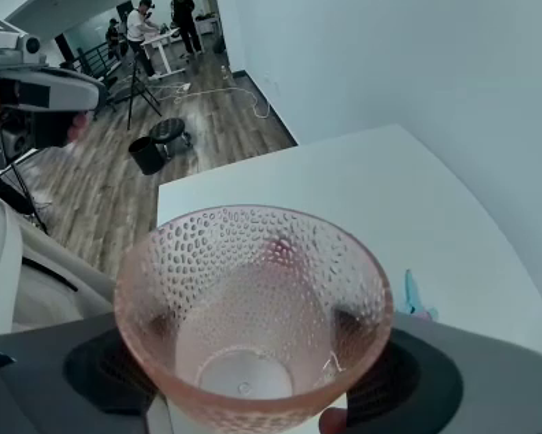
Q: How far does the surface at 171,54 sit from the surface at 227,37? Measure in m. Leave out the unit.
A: 2.514
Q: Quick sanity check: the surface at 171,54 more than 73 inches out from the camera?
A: Yes.
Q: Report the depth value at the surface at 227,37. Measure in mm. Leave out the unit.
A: 2251
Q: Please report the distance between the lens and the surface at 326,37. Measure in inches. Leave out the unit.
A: 27.2
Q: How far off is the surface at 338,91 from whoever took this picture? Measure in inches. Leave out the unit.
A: 30.6
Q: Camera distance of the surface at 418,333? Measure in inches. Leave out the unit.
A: 2.7
